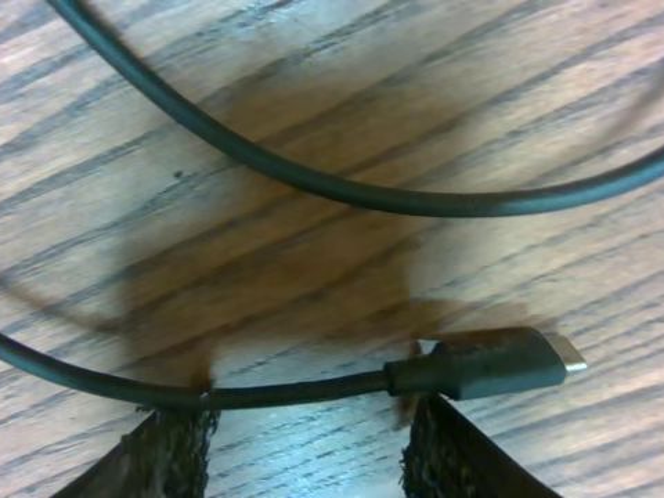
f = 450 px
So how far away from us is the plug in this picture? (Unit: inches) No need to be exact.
about 3 in
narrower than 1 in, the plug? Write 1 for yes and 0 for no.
1
